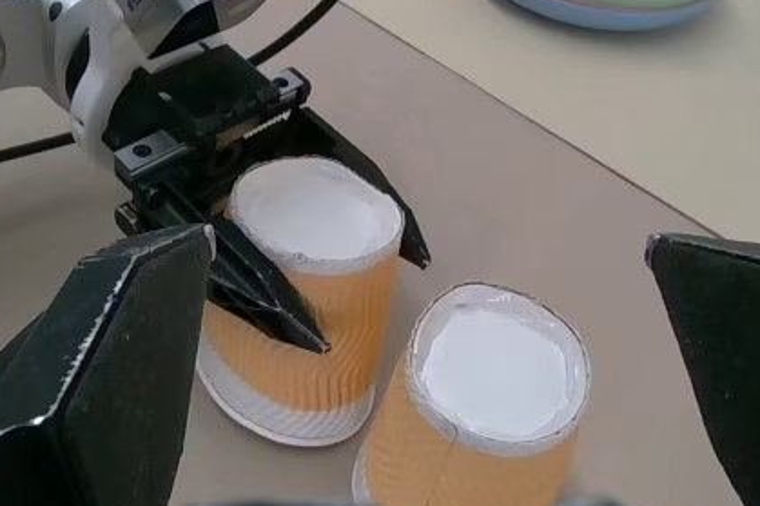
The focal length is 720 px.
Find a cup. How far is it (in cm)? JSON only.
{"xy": [468, 447], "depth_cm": 18.8}
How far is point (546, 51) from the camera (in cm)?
47.3
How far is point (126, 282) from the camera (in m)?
0.072
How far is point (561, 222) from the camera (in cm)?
36.1
